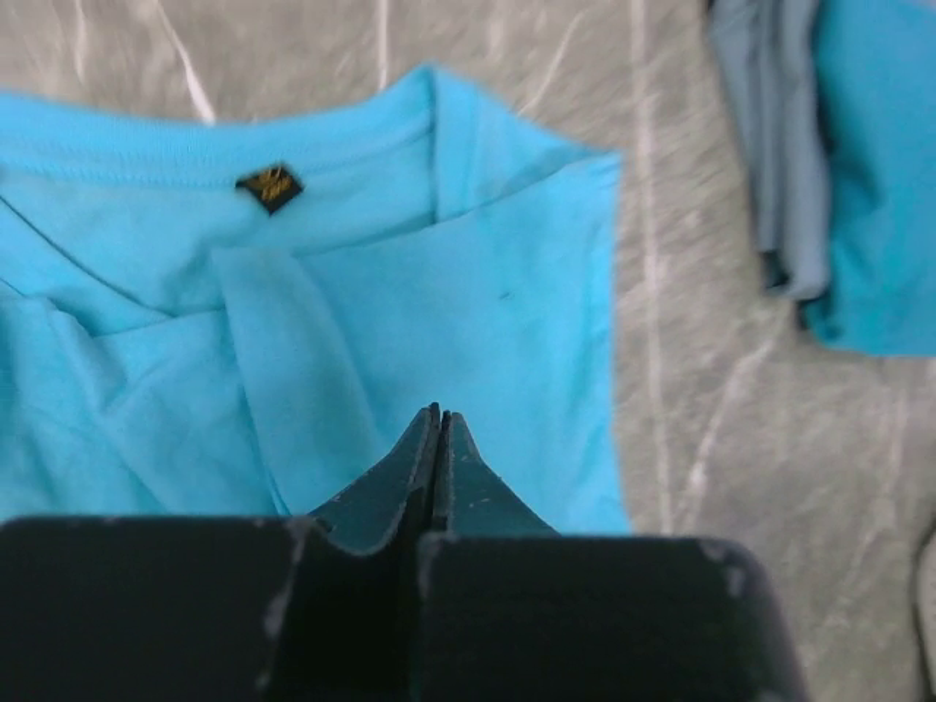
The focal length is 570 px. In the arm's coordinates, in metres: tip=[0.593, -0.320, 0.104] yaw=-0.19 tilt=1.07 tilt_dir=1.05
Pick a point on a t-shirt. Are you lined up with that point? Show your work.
T-shirt: at (212, 354)
Spot straight below the gripper: (353, 417)
Gap right in the picture ≈ -0.049 m
Gap up in the picture ≈ 0.020 m
Picture right, in the arm's axes = (cos(yaw), sin(yaw)) = (cos(-0.19), sin(-0.19)) = (0.982, -0.189)
Picture up, in the arm's axes = (-sin(yaw), cos(yaw)) = (0.189, 0.982)
Move = gap right × picture right + gap up × picture up = -0.049 × (0.982, -0.189) + 0.020 × (0.189, 0.982) = (-0.044, 0.029) m
Target = tip + move = (0.593, -0.320) + (-0.044, 0.029) = (0.549, -0.291) m
Length of the move = √((-0.044)² + 0.029²) = 0.053 m
Lined up (within 0.02 m)? 0.053 ≥ 0.02, so no
